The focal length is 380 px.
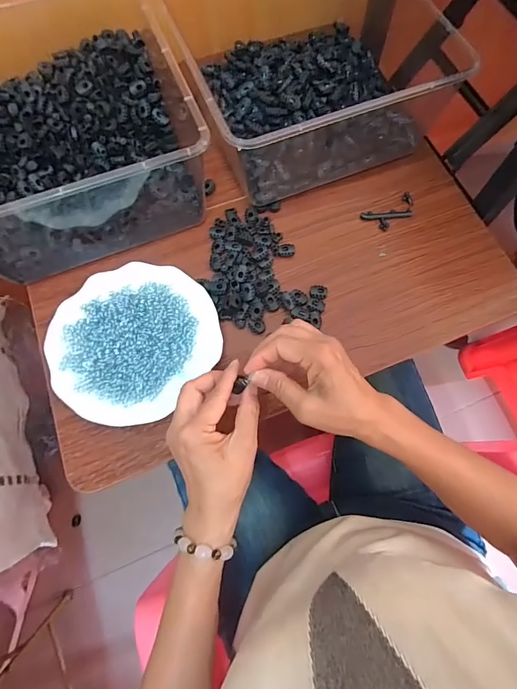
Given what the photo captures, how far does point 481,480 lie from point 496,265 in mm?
279

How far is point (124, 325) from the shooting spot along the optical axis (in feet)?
1.429

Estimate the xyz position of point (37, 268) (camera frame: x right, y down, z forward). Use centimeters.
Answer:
(-25.5, -9.0, 45.5)

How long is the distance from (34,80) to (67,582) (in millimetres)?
931

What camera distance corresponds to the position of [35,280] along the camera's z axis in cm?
47.8

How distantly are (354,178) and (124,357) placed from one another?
38.9cm

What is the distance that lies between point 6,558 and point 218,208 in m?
0.484

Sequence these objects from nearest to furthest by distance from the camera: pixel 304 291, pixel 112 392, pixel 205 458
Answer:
pixel 205 458, pixel 112 392, pixel 304 291

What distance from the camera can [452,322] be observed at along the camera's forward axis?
0.445 metres

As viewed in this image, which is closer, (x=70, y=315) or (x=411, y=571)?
(x=411, y=571)

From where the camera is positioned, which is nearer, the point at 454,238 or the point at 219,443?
the point at 219,443

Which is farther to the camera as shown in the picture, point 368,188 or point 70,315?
point 368,188

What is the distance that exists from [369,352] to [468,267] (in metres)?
0.182

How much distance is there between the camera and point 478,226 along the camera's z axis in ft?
1.592

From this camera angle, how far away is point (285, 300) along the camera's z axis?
45.5 cm

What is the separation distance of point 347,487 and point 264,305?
29.8 cm

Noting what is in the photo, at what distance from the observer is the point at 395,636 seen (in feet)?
0.782

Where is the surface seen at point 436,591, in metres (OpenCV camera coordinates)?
(0.117, 0.159, 0.254)

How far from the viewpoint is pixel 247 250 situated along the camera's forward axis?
0.478 metres

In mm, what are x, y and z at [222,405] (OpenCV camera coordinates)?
(-31, 53, 349)

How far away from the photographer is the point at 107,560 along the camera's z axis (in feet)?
2.842

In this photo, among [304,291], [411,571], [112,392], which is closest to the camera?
[411,571]

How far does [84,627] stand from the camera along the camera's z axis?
2.639ft
